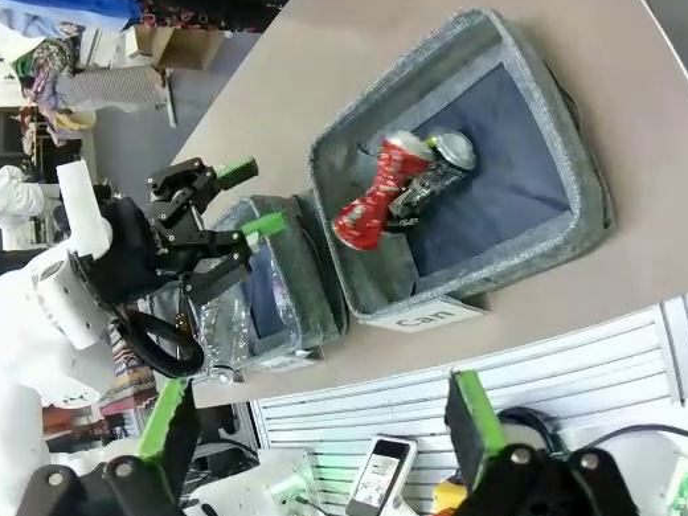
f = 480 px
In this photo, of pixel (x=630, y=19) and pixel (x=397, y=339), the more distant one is pixel (x=397, y=339).
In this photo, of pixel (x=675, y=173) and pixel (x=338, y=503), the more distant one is pixel (x=338, y=503).
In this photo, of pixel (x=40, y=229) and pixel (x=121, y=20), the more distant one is pixel (x=40, y=229).
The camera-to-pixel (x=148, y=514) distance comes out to eighty millimetres.
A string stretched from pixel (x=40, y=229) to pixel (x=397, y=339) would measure four thousand eight hundred thirty-nine millimetres.
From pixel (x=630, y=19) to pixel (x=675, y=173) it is one hundred forty-two millimetres.
